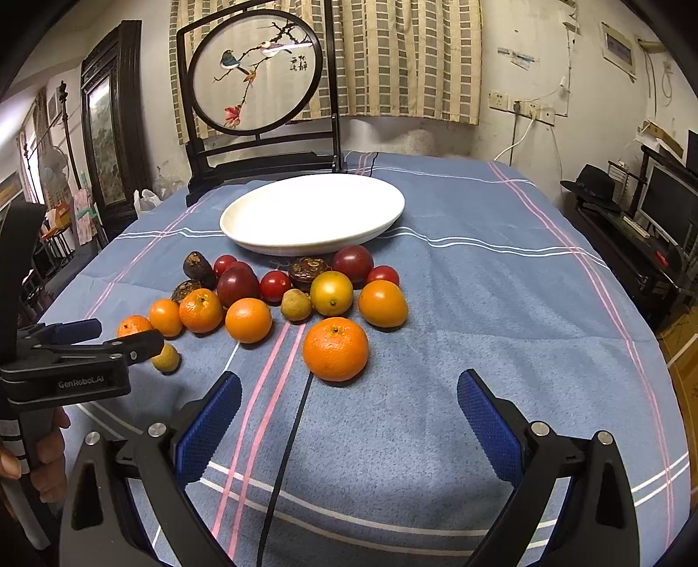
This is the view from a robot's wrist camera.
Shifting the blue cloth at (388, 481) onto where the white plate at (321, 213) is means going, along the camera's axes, 0.066 m left, 0.230 m up and 0.255 m forward.
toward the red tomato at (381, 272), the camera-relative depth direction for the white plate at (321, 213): closer
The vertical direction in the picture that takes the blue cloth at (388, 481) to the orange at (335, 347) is up.
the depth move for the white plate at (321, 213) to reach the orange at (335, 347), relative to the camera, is closer
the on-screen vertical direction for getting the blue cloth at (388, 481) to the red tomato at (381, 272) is up
